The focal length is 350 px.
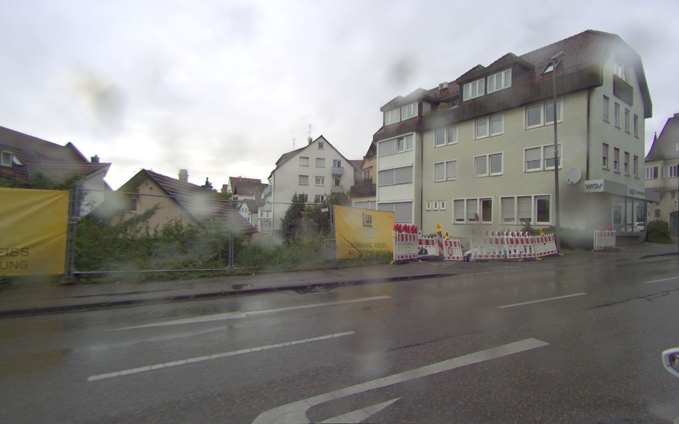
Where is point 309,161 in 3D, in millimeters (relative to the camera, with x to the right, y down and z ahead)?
(-4848, -7742, 52812)

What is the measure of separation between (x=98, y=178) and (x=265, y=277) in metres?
25.0

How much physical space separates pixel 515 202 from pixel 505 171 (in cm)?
215

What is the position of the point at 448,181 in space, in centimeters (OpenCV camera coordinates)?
(849, -258, 2782)

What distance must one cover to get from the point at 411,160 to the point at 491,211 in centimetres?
824

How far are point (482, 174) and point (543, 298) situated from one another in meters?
8.94

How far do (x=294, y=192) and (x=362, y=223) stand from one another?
40.1 m

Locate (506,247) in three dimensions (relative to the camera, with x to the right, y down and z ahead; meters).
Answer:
(7.23, 1.40, 15.31)

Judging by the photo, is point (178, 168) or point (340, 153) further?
point (340, 153)

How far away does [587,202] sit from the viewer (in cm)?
1970

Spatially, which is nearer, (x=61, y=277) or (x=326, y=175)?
(x=61, y=277)

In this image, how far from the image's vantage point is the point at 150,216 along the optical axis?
16177mm

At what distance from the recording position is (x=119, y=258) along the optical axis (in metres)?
8.75

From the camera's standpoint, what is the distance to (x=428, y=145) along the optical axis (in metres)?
29.5

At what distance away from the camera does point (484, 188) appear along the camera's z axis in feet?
83.0

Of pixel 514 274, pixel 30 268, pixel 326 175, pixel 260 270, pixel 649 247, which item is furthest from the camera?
pixel 326 175

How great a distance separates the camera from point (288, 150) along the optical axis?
177 ft

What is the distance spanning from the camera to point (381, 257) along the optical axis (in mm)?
12138

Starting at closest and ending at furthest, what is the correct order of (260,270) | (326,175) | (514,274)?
(260,270), (514,274), (326,175)

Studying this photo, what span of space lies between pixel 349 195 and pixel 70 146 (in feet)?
99.8

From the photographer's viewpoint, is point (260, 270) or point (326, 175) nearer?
point (260, 270)

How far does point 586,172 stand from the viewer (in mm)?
20107

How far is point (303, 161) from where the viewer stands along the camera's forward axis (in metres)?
52.7
